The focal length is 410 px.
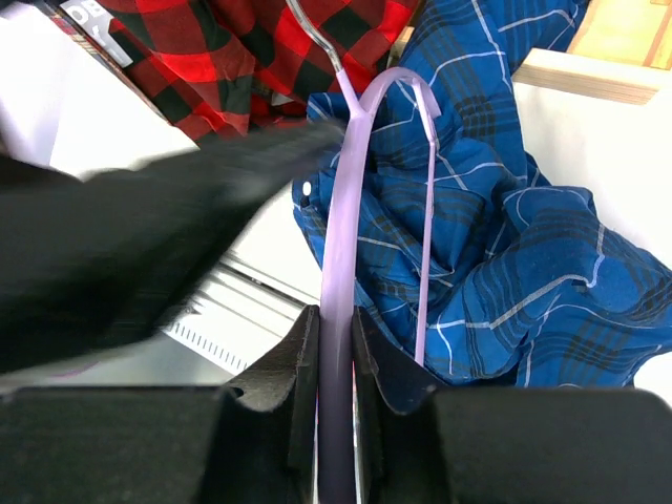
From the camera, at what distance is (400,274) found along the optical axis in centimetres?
37.2

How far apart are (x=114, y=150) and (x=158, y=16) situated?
463 mm

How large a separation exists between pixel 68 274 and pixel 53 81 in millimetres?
853

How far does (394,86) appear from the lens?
43.1cm

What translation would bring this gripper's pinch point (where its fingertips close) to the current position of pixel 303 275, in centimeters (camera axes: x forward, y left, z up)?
(40.0, 4.6, -0.6)

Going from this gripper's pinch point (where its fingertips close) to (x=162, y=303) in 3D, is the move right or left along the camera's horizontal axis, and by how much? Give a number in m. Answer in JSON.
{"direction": "left", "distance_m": 0.046}

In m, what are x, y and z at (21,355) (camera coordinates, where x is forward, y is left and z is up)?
(0.077, 0.061, -0.019)

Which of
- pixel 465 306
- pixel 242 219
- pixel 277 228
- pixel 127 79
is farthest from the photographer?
pixel 277 228

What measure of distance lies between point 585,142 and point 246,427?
489 millimetres

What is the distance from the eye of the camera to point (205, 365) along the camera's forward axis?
606 millimetres

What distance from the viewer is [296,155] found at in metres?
0.11

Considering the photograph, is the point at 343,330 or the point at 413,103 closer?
the point at 343,330

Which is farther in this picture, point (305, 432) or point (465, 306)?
point (465, 306)

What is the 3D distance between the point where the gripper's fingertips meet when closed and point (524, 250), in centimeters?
13.4

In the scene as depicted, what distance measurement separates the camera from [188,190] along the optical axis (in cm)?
9.1

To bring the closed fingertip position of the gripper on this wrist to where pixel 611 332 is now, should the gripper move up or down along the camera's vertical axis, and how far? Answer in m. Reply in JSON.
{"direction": "down", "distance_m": 0.039}

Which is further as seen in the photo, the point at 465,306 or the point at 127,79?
the point at 127,79

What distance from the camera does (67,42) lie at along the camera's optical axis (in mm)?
719

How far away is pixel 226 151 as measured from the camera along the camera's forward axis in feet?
0.33

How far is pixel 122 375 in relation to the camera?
26.19 inches

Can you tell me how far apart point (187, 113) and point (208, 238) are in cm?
38.7

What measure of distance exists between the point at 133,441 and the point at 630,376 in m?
0.45

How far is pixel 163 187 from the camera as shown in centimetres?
8.8

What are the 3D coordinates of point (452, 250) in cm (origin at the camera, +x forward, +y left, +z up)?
(31.4, -8.5, 0.5)

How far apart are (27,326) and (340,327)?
0.253 feet

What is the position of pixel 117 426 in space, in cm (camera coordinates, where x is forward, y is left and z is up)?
(3.2, 1.7, -1.3)

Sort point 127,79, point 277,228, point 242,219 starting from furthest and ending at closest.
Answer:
point 277,228 → point 127,79 → point 242,219
